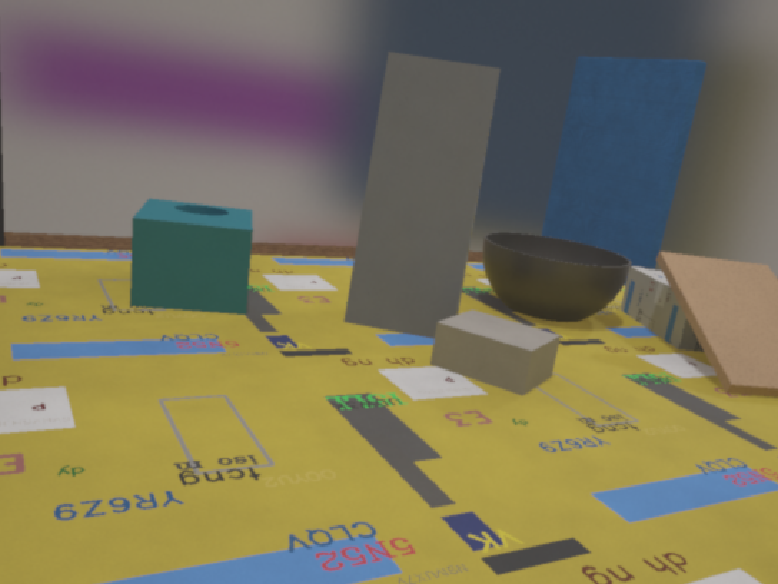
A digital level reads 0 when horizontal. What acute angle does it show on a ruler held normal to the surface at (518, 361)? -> around 0°
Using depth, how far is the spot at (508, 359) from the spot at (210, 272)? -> around 6.6 inches
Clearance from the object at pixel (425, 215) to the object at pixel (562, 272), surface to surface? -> around 2.0 inches
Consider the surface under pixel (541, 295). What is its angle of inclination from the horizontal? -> around 63°
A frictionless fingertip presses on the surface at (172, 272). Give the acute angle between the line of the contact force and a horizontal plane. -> around 0°
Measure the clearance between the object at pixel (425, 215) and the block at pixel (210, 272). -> around 2.1 inches
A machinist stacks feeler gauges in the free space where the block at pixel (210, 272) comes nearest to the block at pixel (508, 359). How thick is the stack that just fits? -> around 4.3 inches
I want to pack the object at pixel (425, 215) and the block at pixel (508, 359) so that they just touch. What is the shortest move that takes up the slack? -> around 0.5 inches
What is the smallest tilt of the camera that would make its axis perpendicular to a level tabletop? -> around 76°
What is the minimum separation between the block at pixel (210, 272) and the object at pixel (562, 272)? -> around 6.1 inches
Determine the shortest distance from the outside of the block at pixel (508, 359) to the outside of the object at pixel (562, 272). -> around 3.3 inches
